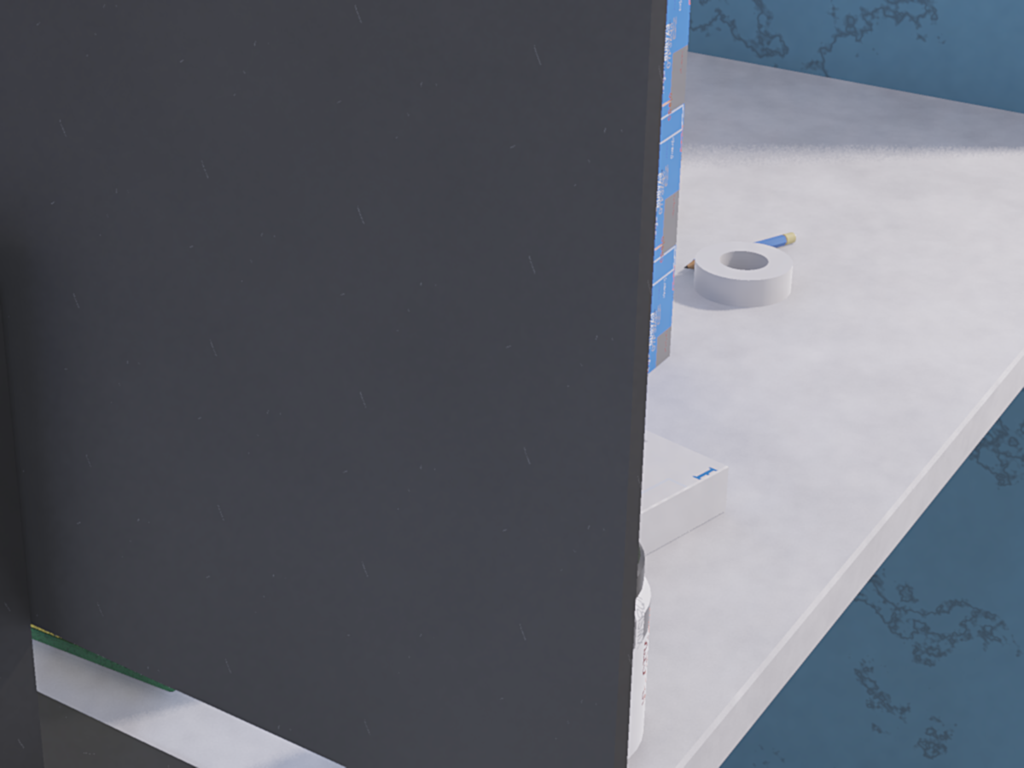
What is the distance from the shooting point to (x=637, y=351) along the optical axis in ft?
1.95

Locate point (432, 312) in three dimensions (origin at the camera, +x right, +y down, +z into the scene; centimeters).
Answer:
(-2.3, -2.1, 63.1)

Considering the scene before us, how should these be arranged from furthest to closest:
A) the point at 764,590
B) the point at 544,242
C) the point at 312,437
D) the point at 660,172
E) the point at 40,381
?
the point at 660,172 → the point at 764,590 → the point at 40,381 → the point at 312,437 → the point at 544,242

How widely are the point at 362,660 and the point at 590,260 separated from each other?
0.18 m

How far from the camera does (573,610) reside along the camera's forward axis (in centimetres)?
64.1

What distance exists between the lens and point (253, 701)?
2.439ft

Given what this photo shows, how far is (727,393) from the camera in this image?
127.1 cm

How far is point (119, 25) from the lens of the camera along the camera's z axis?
0.66 m

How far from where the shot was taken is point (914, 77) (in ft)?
5.78

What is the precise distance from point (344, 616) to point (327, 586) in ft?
0.04

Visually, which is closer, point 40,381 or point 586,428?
point 586,428

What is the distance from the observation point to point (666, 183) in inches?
49.09

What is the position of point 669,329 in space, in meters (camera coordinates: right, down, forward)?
(0.095, -0.033, 1.303)

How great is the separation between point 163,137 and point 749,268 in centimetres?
79.6

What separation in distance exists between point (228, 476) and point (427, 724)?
10.4 cm

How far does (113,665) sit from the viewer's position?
3.280 feet

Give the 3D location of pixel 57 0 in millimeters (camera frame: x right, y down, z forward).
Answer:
(-141, -119, 674)

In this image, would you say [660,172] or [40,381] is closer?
[40,381]

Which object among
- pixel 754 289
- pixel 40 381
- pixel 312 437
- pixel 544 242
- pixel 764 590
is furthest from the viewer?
pixel 754 289

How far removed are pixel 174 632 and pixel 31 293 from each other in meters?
0.13

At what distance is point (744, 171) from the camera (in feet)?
5.24

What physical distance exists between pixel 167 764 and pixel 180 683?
0.17 m
